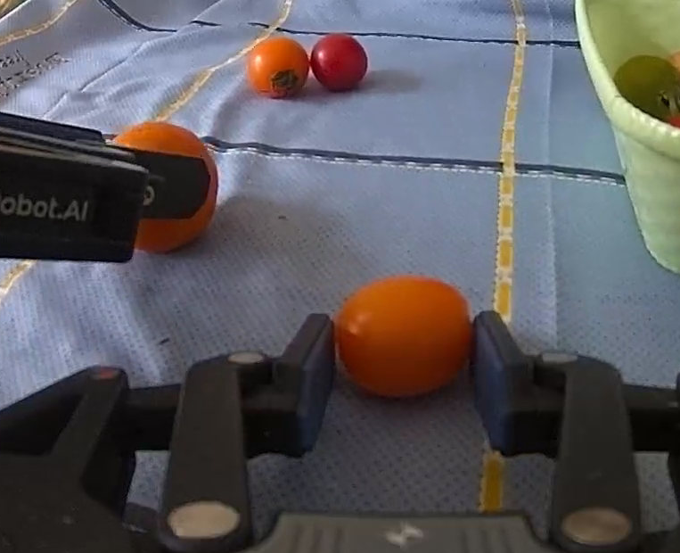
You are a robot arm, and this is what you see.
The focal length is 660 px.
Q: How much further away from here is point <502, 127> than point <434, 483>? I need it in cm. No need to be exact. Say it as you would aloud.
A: Thirteen centimetres.
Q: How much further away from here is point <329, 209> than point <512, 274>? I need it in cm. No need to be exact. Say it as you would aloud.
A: Three centimetres.
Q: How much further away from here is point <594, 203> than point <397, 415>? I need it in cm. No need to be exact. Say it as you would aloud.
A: Six centimetres.
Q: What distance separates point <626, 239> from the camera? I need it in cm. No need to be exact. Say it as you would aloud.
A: Twenty centimetres.
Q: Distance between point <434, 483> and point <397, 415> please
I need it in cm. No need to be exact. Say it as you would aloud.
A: Two centimetres.
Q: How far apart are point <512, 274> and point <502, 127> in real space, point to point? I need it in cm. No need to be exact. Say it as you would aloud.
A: Ten centimetres.
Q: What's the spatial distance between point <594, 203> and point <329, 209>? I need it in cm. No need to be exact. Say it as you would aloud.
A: Nine centimetres.
